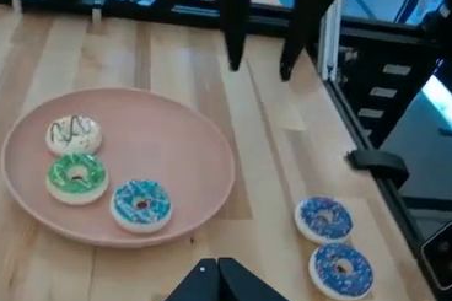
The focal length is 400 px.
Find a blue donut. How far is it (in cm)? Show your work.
Pixel: (140, 198)
Edges: (113, 202), (170, 202)
Span in the image = 170 - 113 = 57 px
Physical span ≈ 4.4 cm
Depth = focal length · physical span / span in the image = 400 · 4.4 / 57 = 30.9 cm
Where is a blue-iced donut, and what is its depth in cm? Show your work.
Pixel: (340, 268)
Edges: (310, 272), (371, 272)
Span in the image = 371 - 310 = 61 px
Physical span ≈ 4.8 cm
Depth = focal length · physical span / span in the image = 400 · 4.8 / 61 = 31.5 cm
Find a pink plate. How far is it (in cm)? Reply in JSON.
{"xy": [165, 145], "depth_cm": 38.6}
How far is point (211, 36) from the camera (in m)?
0.58
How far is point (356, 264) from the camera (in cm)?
31.2
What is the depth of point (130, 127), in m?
0.39
